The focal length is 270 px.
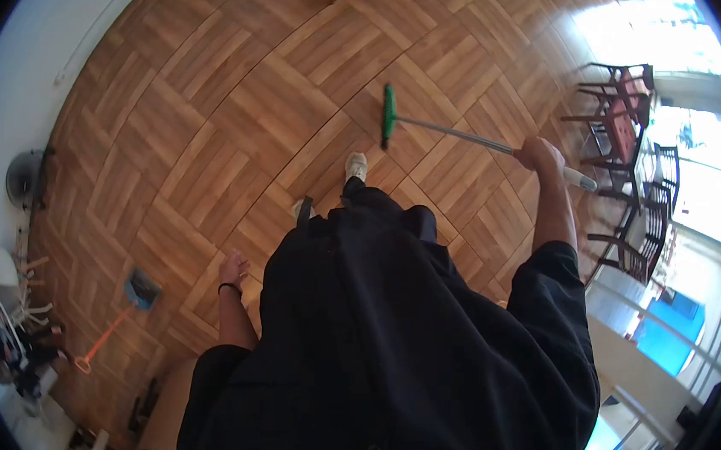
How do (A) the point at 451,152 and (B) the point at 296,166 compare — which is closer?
(B) the point at 296,166

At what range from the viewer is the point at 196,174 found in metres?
1.19

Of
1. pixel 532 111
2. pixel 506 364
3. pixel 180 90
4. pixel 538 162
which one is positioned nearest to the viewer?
pixel 506 364

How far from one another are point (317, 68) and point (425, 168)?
0.80 m

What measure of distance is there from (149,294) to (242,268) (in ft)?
4.13

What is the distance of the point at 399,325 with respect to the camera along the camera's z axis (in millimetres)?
232

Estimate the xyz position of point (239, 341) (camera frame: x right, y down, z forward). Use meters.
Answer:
(-0.236, 0.229, 0.440)

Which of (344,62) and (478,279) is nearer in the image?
(344,62)

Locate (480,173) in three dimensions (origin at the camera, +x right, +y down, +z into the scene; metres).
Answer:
(0.748, -0.322, 1.505)

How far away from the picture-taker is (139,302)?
1.24 metres

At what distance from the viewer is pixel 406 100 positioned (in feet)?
4.30

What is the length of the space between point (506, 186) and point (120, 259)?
2603 millimetres

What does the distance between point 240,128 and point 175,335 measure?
146.9 centimetres

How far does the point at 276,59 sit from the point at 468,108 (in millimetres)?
1126

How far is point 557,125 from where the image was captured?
5.250 feet

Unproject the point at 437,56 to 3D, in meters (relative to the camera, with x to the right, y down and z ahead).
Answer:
(0.455, -0.980, 1.262)

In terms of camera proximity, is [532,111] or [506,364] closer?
[506,364]

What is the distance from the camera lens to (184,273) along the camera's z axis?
130.6 centimetres

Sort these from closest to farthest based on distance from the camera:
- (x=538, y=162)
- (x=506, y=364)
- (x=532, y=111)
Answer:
(x=506, y=364) → (x=538, y=162) → (x=532, y=111)

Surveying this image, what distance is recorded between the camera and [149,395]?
5.080ft

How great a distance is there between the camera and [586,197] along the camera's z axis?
1.81 meters

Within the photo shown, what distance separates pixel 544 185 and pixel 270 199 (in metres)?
1.22

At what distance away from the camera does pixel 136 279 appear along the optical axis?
4.004 ft
